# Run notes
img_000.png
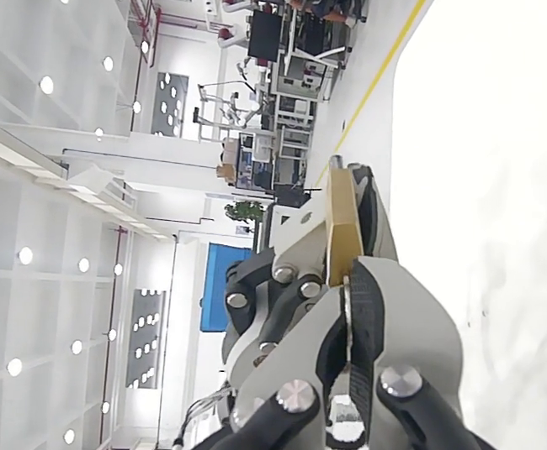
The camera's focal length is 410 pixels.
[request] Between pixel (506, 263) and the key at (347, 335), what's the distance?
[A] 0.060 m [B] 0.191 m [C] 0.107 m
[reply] [B]
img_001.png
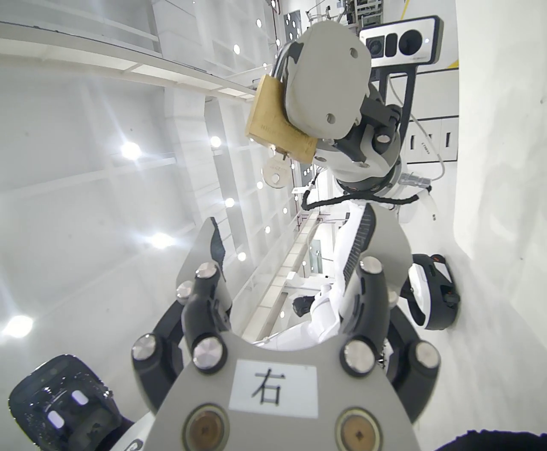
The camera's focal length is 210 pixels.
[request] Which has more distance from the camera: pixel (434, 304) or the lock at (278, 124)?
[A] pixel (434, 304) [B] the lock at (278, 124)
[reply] [A]
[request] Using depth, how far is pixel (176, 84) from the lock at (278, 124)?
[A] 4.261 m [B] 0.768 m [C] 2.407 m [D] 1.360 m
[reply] [A]
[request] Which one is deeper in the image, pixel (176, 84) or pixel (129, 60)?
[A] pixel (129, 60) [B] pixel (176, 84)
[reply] [B]
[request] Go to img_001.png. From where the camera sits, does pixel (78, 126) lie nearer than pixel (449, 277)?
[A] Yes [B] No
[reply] [B]
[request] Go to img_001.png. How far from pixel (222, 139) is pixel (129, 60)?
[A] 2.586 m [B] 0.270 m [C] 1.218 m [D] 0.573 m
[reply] [A]
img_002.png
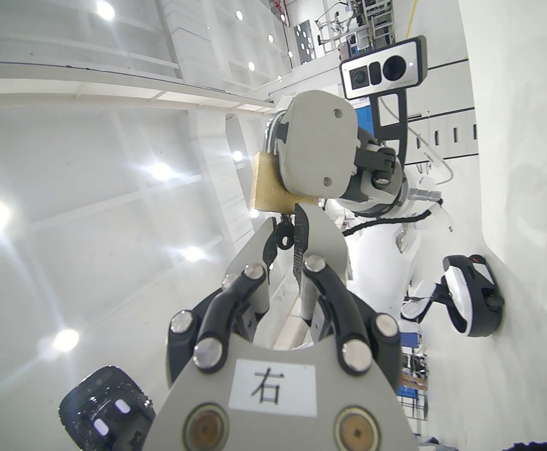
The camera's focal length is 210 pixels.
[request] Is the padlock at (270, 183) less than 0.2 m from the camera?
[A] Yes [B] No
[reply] [A]
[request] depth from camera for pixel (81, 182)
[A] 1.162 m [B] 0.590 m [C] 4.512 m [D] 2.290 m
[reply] [D]
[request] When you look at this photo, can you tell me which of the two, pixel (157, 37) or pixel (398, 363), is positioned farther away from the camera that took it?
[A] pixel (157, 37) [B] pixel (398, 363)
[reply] [A]
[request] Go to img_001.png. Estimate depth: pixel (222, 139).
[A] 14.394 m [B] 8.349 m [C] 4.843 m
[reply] [C]
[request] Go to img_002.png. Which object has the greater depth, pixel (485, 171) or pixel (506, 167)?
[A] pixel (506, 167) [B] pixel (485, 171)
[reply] [B]
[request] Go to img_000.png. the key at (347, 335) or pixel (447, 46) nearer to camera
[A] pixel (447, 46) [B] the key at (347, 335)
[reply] [B]
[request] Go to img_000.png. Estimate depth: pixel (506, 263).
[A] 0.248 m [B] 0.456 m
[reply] [A]
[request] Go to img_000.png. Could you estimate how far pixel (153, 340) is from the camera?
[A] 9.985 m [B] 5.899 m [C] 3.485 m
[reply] [B]
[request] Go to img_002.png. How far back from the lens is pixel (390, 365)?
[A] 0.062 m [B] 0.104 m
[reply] [A]
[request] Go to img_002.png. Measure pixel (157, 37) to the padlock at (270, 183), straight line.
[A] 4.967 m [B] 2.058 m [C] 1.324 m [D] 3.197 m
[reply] [A]
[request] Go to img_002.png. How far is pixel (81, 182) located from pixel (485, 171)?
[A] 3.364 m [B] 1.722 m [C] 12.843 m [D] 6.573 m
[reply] [A]
